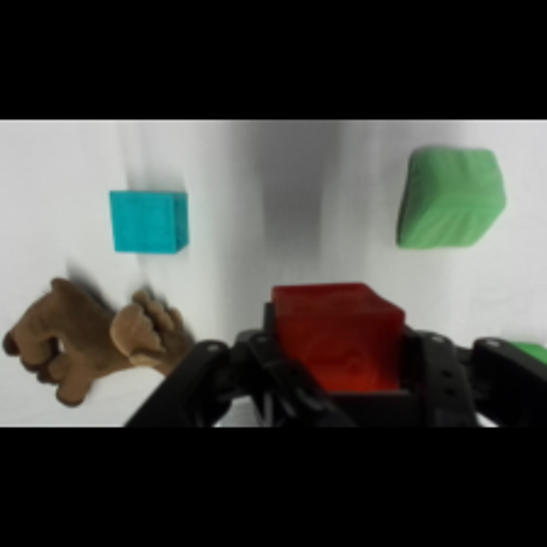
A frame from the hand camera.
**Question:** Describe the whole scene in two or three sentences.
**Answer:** A black robotic gripper reaches in from the bottom of the view and holds a red block above a white surface. A cyan block and a light green block rest on the surface, with a brown plush toy at the lower left. Part of another green object shows at the right edge.

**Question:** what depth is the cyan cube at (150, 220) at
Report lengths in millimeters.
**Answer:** Roughly 266 mm

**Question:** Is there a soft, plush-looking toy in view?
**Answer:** Yes, there is.

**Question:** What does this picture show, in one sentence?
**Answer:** A black gripper holds a block over a white surface where other coloured blocks and a stuffed toy are lying.

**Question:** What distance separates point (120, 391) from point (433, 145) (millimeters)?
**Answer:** Roughly 455 mm

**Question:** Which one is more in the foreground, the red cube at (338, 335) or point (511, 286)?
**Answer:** The red cube at (338, 335)

